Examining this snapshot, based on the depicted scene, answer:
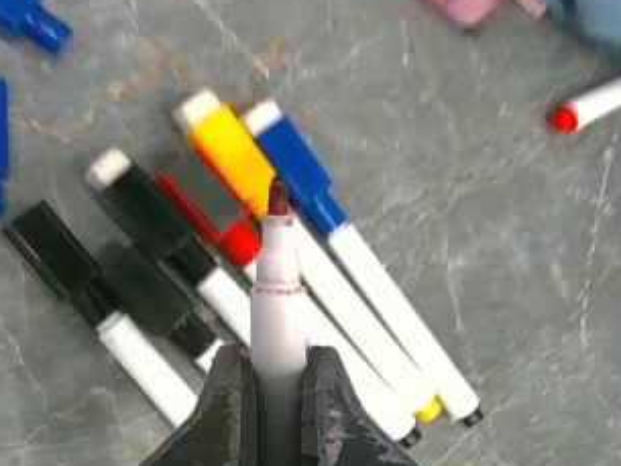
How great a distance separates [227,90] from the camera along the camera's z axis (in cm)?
22.8

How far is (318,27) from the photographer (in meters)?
0.243

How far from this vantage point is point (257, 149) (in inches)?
8.53

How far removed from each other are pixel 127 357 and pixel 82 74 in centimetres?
7.7

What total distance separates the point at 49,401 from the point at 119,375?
18 mm

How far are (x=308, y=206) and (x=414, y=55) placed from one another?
0.068m

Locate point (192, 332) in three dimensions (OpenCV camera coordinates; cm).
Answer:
(-3.0, 2.6, 20.3)

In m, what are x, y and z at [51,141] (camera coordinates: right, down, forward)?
(-0.068, -0.024, 0.207)

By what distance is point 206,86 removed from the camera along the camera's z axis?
0.226 metres

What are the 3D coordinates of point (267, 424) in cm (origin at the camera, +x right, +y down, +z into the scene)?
(-0.7, 3.0, 12.2)

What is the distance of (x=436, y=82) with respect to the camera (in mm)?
256

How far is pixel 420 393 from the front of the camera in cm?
22.7

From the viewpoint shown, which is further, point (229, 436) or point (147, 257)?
point (147, 257)

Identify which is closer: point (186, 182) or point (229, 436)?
point (229, 436)

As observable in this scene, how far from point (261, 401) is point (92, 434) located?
3.65 inches

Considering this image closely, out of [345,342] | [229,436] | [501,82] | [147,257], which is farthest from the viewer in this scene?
[501,82]

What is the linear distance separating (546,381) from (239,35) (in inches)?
5.68

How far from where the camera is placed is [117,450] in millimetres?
200

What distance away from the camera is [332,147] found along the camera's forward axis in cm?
23.8

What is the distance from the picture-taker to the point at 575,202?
0.270 metres

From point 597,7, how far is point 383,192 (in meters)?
0.092

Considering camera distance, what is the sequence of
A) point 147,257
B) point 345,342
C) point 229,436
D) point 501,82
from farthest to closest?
point 501,82 > point 345,342 > point 147,257 > point 229,436

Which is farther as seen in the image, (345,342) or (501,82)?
(501,82)
